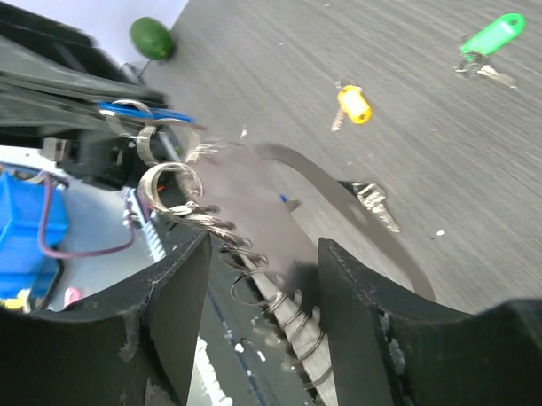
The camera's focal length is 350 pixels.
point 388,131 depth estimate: 34.5 centimetres.
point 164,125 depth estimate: 16.1 centimetres.
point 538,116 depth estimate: 27.2 centimetres.
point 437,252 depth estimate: 29.9 centimetres.
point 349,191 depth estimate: 35.7 centimetres.
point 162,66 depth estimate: 63.0 centimetres.
